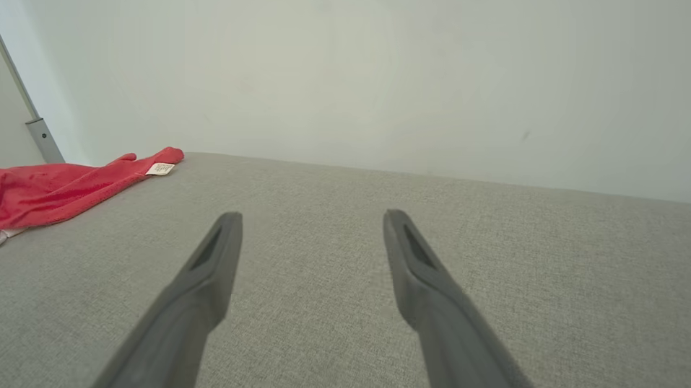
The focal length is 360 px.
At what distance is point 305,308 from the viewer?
0.721 ft

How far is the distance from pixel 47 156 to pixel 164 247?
0.917 metres

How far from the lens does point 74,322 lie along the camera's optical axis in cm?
23.2

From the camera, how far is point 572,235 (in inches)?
10.37

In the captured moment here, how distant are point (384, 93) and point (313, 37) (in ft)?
0.457

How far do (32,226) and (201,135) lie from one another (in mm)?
416

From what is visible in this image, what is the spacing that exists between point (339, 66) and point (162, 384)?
539 mm

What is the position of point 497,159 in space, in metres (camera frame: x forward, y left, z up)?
(0.501, -0.210, 0.049)

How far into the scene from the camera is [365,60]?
0.525m

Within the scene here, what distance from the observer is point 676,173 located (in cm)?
41.8

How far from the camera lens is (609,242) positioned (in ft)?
0.828

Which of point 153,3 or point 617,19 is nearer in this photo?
point 617,19

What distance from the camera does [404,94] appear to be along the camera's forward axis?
0.521 meters

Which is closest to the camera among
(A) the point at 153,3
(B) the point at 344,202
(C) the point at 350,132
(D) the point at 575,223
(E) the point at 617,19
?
(D) the point at 575,223

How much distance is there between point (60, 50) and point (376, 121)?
2.791ft

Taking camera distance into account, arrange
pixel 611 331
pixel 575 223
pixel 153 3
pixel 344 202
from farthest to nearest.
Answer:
pixel 153 3
pixel 344 202
pixel 575 223
pixel 611 331

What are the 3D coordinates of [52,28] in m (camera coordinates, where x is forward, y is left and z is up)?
(0.821, 0.720, 0.410)

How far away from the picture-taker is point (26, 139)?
880 mm

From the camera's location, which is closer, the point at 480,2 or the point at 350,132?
the point at 480,2

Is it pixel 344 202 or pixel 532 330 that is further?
pixel 344 202

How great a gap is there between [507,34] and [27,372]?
1.818 feet

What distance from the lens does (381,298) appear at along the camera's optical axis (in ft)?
0.726

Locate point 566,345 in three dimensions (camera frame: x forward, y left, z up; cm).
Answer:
(18.1, -11.3, -7.8)
